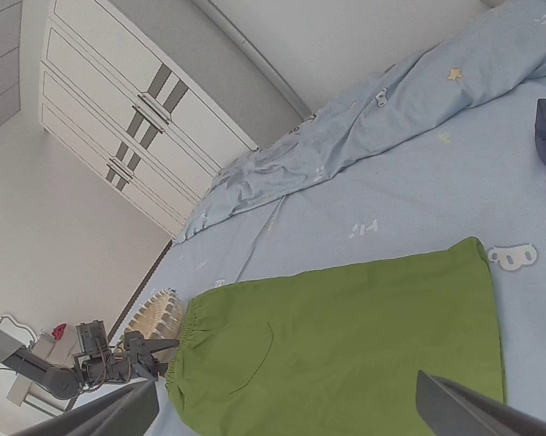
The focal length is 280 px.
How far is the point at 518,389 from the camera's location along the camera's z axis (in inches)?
5.77

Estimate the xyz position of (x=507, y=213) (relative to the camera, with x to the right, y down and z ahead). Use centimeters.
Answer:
(26.7, -1.1, 26.0)

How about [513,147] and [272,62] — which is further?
[272,62]

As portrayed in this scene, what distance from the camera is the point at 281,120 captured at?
1631 mm

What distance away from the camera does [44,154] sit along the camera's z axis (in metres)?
3.084

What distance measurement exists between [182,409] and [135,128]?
1.763 meters

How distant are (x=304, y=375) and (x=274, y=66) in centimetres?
173.1

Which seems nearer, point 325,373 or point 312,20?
point 325,373

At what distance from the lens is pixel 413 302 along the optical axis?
26.0 cm

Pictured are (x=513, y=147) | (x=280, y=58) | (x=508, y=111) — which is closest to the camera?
(x=513, y=147)

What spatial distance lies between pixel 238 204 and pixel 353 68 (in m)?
1.079

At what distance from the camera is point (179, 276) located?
3.251 ft

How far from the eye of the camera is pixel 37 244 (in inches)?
110.86

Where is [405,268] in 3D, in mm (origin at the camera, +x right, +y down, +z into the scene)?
(146, 54, 286)

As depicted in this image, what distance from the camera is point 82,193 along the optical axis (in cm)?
330.0

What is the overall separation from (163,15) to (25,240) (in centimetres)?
313.1

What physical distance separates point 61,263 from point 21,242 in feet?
1.891

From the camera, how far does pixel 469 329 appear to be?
0.204m

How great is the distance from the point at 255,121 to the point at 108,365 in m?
1.338

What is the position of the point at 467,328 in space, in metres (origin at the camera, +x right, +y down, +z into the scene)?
(0.175, 0.095, 0.205)

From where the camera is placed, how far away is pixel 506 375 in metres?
0.161

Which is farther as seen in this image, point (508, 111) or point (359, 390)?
point (508, 111)

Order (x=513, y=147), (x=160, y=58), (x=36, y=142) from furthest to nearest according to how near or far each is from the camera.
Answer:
(x=36, y=142) → (x=160, y=58) → (x=513, y=147)
